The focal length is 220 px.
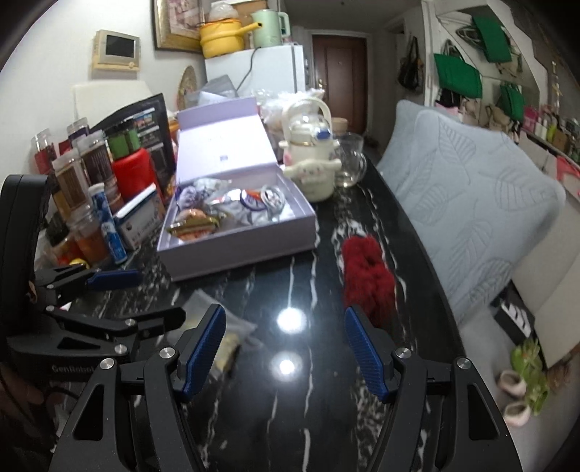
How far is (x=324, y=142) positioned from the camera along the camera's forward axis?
0.34 metres

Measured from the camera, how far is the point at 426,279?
26.8 centimetres

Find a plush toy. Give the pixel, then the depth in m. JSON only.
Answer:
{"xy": [312, 171], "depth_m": 0.356}

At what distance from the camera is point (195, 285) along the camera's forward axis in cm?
28.9

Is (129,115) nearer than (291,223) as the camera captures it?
No

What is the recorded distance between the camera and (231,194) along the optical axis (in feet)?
1.15

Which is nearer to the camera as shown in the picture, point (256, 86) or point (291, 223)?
point (291, 223)

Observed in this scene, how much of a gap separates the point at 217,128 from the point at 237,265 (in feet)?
1.32

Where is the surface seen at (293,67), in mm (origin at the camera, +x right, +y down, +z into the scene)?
(41, -888, 837)

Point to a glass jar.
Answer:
(350,160)

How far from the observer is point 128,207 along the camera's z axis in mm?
332

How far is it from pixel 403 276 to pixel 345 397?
0.593 feet

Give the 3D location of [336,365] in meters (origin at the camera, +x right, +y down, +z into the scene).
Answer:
(0.051, 0.117, 0.197)

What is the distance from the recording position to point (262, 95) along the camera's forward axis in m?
0.72

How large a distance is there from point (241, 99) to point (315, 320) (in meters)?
0.57

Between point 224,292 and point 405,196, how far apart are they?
0.49 metres

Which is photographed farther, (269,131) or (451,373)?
(269,131)

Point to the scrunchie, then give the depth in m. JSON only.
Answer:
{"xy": [366, 276], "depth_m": 0.202}

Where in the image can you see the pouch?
(228,336)

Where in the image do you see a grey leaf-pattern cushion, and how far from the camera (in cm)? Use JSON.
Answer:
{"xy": [471, 203], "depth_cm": 31.1}

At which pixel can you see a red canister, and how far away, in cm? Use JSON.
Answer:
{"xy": [131, 174], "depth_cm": 36.8}

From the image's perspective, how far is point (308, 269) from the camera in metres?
0.30

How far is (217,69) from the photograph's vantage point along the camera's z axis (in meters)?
0.83
